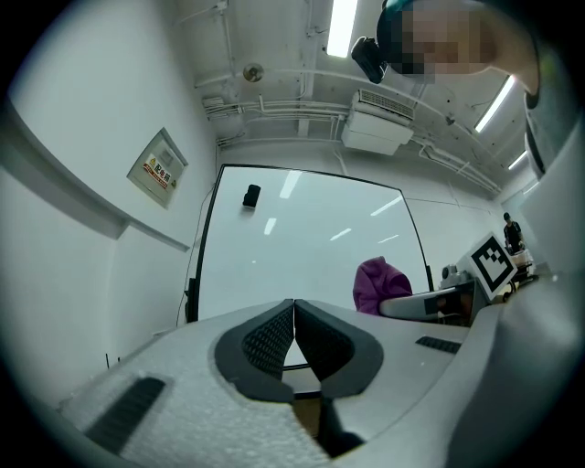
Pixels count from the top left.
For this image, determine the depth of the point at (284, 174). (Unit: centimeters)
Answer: The camera is 70.1 cm from the point at (284, 174).
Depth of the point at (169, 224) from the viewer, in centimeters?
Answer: Looks like 96.3 cm.
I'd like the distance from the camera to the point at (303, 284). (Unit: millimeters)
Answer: It's roughly 502 mm from the lens.
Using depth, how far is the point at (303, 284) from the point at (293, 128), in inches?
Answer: I get 86.8 in.
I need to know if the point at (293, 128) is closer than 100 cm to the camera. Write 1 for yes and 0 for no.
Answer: 0
